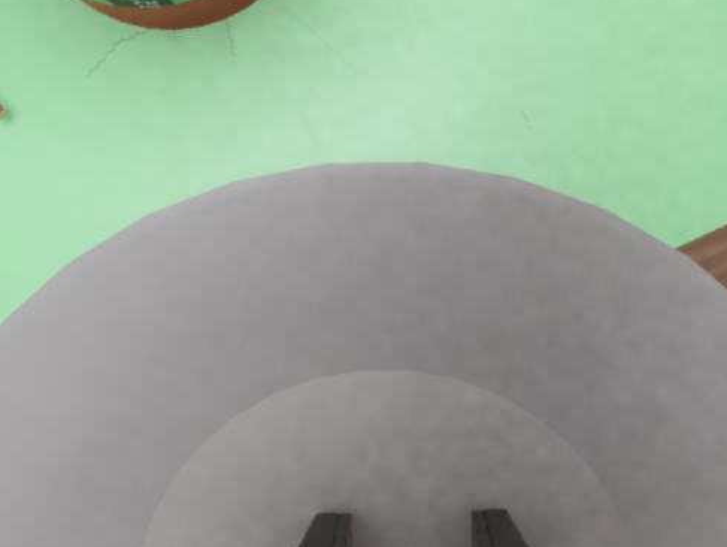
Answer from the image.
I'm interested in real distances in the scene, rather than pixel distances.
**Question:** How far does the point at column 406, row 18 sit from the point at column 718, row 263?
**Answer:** 0.083 meters.

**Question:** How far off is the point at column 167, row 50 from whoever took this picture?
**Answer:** 0.142 meters.

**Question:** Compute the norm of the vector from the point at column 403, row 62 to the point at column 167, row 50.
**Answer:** 0.049 meters.

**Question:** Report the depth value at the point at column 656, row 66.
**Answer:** 0.135 meters.

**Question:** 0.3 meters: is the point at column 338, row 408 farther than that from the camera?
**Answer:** No.

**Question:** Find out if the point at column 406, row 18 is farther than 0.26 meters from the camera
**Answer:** No.

